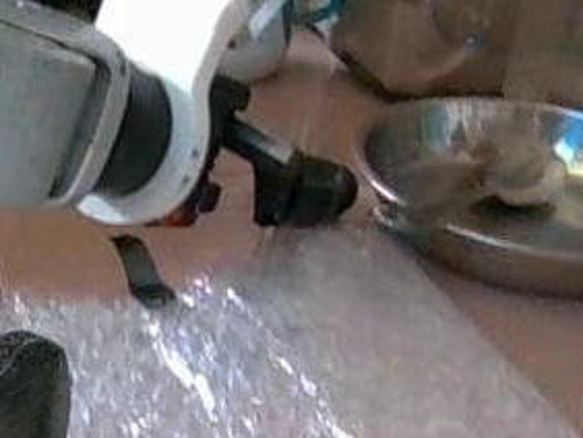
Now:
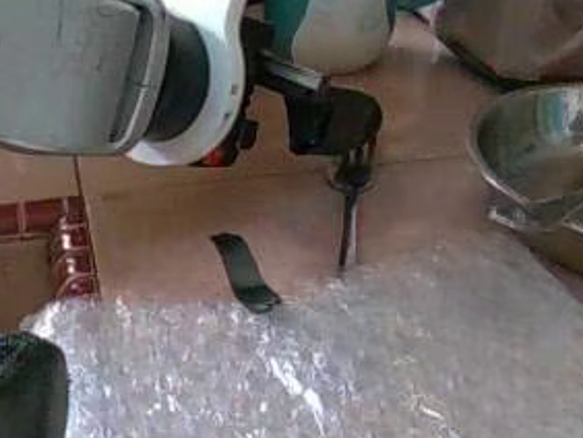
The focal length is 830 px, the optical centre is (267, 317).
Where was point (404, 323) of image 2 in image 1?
[291, 315]
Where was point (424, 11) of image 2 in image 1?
[320, 25]
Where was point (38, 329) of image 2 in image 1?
out of view
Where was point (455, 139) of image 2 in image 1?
[345, 146]
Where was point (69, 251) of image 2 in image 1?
out of view
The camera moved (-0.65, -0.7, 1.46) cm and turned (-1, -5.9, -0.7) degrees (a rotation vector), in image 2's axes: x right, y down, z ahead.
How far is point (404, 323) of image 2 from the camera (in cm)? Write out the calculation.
Same point in image 1: (291, 315)
Lens distortion: small
With the camera's turn undone = (291, 315) rotated by (1, 5.9, 0.7) degrees = (377, 301)
Parallax in x = 377 - 404 = -27 px
Pixels from centre = 377 - 267 = 110 px
Depth = (focal length × move right - pixels from centre × move ahead) / parallax = (830 × (-0.65) - 110 × 1.46) / (-27) = (-539.5 - 160.6) / (-27) = -700.1 / (-27) = 25.9 cm
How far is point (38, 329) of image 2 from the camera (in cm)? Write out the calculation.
Same point in image 1: out of view, so can't triangulate
Depth ≈ 27.0 cm
